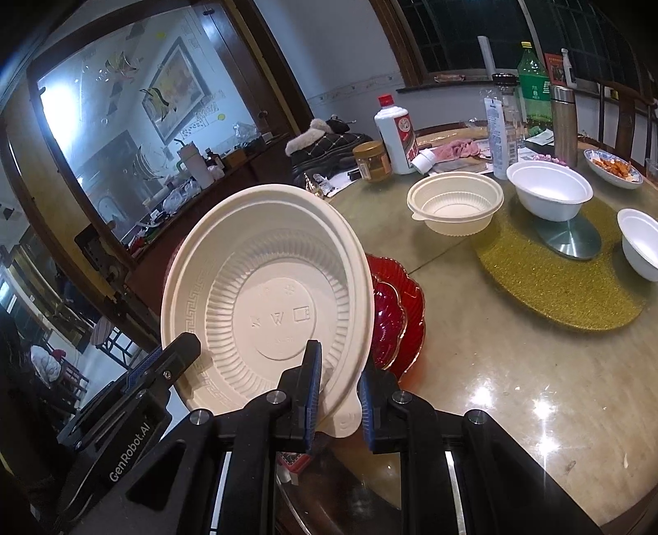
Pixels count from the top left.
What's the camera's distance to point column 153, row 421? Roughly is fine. about 0.07 m
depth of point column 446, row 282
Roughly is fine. about 0.32 m
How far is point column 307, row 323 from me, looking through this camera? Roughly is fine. about 0.16 m
